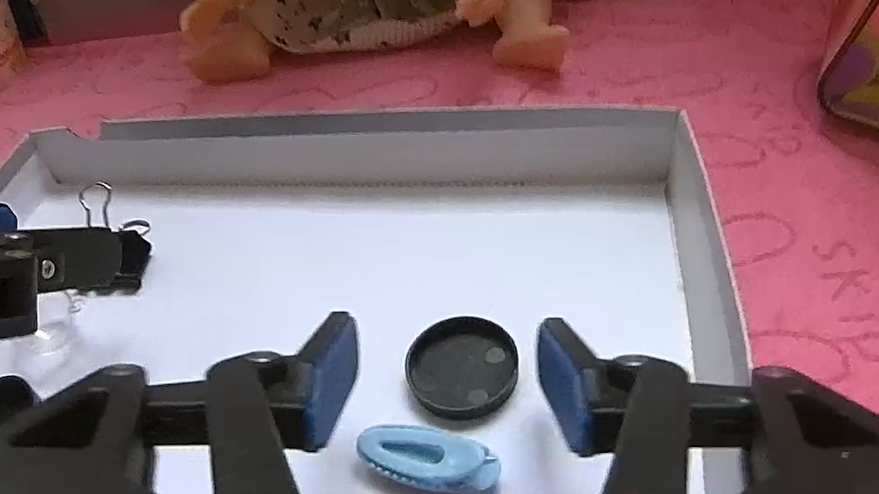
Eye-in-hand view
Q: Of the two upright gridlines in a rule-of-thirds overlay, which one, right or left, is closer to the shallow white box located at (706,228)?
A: right
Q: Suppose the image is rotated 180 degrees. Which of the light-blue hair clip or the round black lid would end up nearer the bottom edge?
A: the round black lid
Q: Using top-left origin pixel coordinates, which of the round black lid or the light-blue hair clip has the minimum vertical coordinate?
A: the round black lid
